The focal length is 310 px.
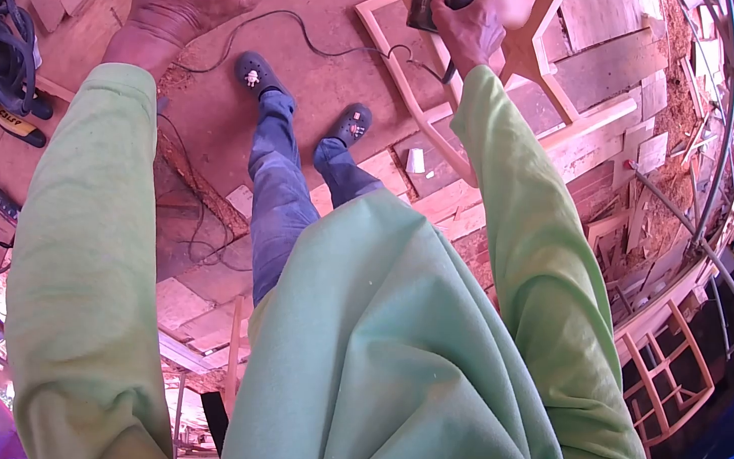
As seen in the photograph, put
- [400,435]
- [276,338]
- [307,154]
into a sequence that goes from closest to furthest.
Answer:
[400,435], [276,338], [307,154]

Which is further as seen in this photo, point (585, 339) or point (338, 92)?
point (338, 92)

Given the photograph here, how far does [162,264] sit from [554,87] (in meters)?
1.98

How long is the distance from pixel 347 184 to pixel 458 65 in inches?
24.48

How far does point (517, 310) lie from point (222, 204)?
133.0 cm

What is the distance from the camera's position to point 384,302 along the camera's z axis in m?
0.19

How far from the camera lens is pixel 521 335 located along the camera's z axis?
9.10 inches

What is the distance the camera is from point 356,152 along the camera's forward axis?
1.24 meters

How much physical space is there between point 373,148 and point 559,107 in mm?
749

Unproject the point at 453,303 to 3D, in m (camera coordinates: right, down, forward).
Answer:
(0.053, 0.044, 0.178)

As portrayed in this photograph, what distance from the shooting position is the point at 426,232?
0.738ft

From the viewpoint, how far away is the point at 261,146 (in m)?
0.78

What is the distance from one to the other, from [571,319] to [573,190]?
1978 mm

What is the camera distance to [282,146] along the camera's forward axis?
2.697ft

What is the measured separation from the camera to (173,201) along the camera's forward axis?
1199 mm

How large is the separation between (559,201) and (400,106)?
103.8cm

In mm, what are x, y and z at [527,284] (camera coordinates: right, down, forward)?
(137, 44, 235)

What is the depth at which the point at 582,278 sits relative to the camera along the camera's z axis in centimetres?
21.0

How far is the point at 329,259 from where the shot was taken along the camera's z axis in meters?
0.21

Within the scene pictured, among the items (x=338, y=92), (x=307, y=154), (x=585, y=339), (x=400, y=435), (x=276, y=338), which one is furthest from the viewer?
(x=307, y=154)

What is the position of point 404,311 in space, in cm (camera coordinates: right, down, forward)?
(2.3, 4.9, 18.2)
